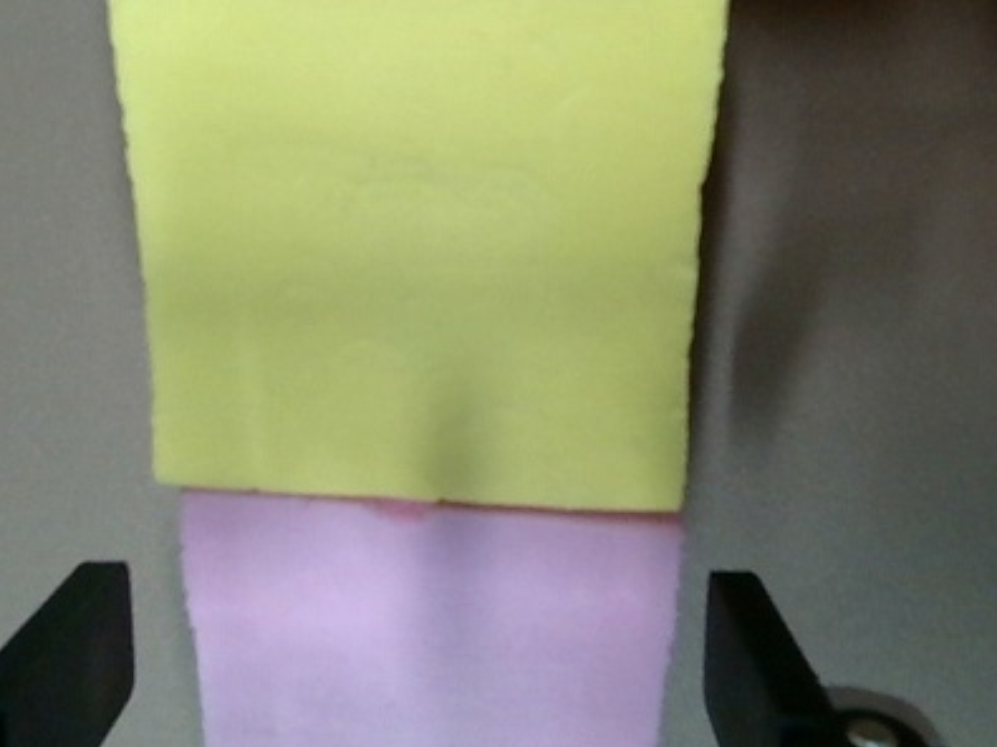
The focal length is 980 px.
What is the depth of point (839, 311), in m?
0.164
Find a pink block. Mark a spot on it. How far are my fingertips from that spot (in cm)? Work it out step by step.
Where the fingertips would meet: at (421, 622), depth ≈ 16.4 cm
Pink block: at (425, 672), depth ≈ 12.1 cm
Ahead = object depth − fingertip depth = 12.1 − 16.4 = -4.3 cm
Right of the fingertips ≈ 0.3 cm
Down from the fingertips ≈ -1.0 cm
Distance = √(ahead² + right² + down²) = √((-4.3)² + 0.3² + (-1.0)²) = 4.4 cm
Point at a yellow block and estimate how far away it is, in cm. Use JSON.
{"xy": [422, 241], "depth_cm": 10.4}
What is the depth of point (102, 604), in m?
0.139
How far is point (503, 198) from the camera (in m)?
0.102
